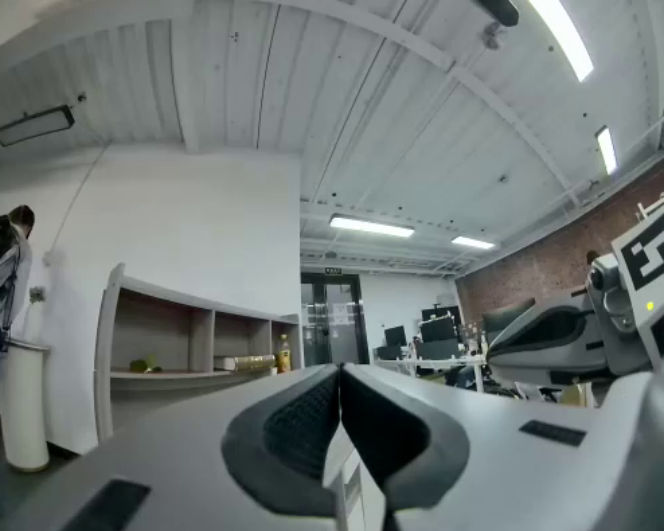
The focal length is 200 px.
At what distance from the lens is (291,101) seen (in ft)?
4.452

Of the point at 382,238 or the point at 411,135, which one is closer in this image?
the point at 411,135

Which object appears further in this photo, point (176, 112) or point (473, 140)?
point (473, 140)

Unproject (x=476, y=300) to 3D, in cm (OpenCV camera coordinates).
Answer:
(379.6, 91.7, 461.5)

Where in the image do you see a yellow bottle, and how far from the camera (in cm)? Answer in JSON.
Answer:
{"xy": [285, 352], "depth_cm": 100.8}

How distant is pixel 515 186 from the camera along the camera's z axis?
229.7 cm

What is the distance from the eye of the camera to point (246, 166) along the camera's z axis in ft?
5.250

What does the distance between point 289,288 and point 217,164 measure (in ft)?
4.124

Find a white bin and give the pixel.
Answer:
(23, 402)

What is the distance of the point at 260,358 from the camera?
28.95 inches

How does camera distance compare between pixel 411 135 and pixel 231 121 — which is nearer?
pixel 231 121

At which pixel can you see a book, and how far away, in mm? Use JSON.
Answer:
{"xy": [246, 363], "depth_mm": 660}

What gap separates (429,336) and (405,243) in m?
1.835

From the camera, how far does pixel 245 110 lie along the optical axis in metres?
1.365

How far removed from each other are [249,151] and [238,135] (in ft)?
0.583

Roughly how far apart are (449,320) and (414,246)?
6.243 ft

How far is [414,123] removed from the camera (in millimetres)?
1573

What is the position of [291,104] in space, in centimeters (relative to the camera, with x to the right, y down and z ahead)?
(-33.5, -131.2, 137.8)

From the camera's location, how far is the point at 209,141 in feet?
5.022

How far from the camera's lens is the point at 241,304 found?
1.163m
